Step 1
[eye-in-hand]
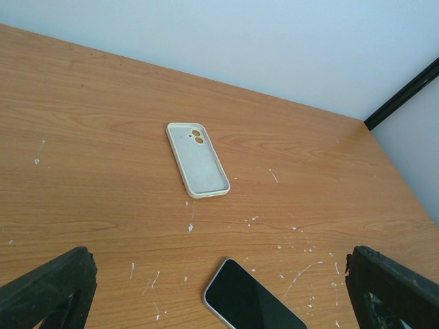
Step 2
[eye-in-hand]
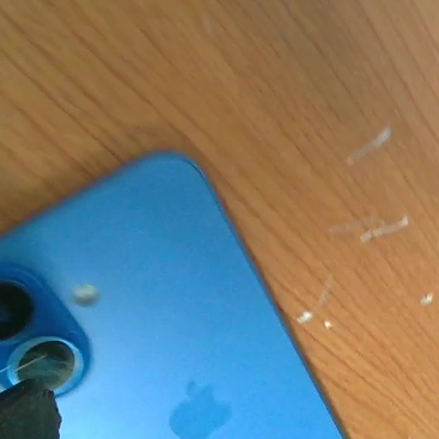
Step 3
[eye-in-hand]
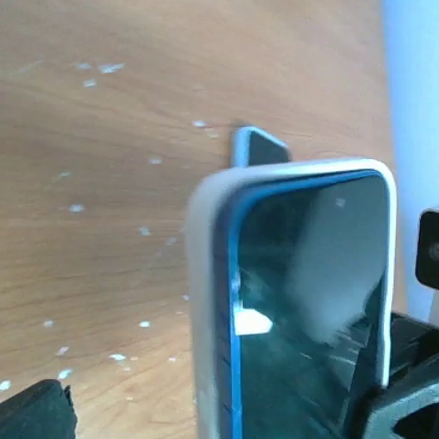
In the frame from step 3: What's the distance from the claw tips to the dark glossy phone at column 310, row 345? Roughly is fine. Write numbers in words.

Two inches

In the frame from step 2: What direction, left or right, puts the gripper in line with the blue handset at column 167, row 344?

Left

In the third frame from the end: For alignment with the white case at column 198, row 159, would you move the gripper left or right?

Left

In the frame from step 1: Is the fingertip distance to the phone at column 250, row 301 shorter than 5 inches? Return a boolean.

False

